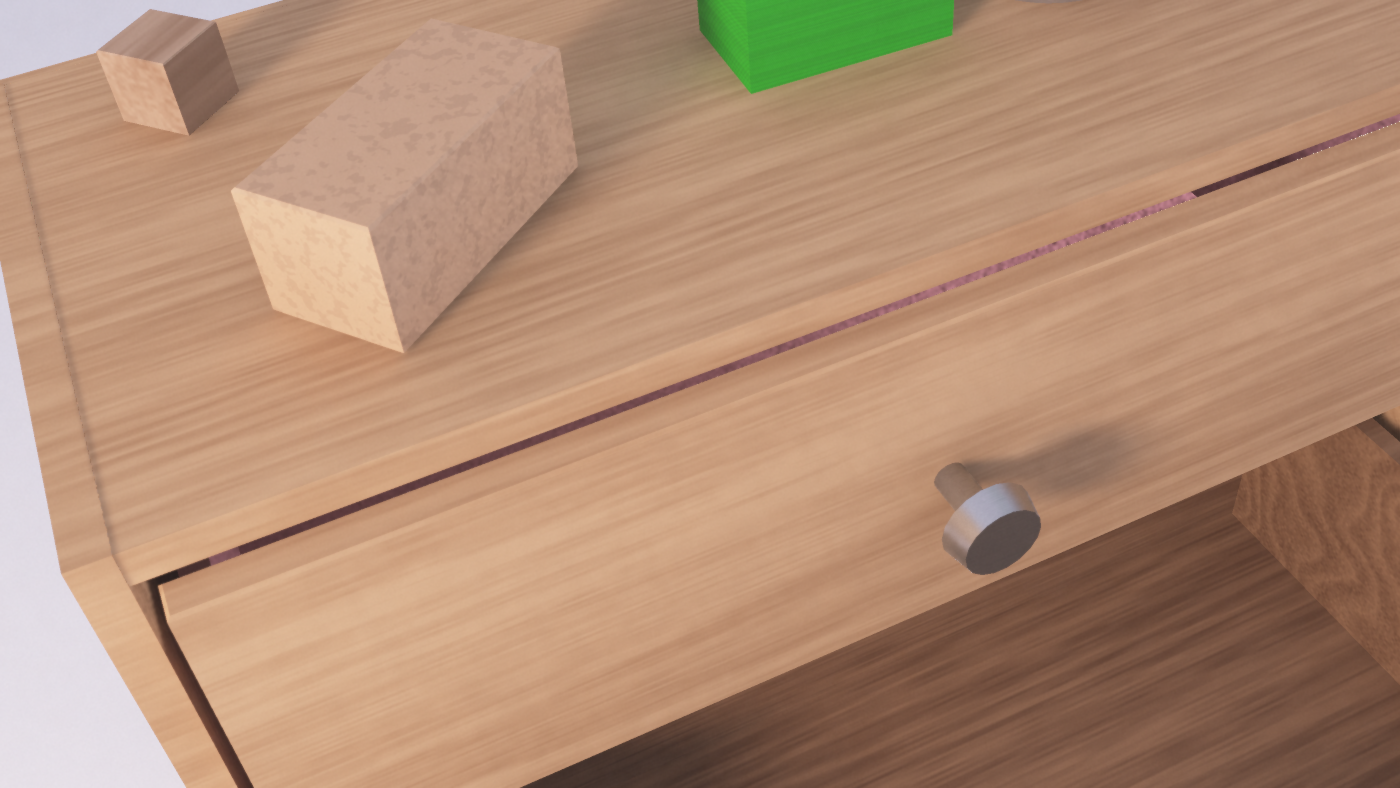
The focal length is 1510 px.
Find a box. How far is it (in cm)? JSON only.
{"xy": [410, 182], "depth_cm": 35.8}
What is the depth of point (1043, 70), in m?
0.442
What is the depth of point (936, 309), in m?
0.391
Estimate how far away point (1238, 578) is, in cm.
63.4
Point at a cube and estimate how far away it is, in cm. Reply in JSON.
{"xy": [168, 71], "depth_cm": 43.5}
